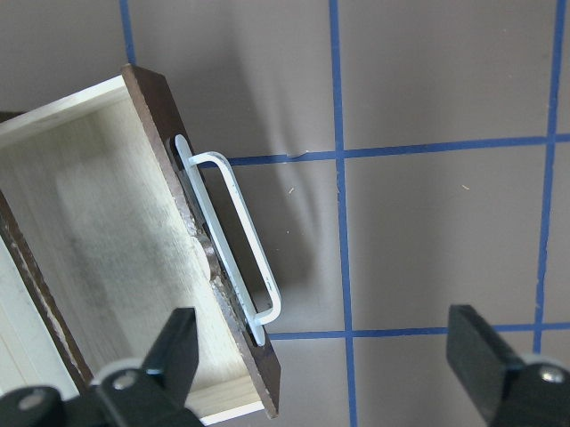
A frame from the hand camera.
From the lens, the point at (336,317) is about 54.2 cm away.
The point at (226,153) appears at a camera distance of 50.2 cm.
From the lens, the point at (493,123) is about 47.2 cm away.
The camera's distance to the point at (105,104) comes out to 39.4 cm.
Looking at the point at (139,54) and the point at (51,365), the camera sits closer to the point at (51,365).
The z-distance from the camera to the point at (156,358) is 10.9 cm.
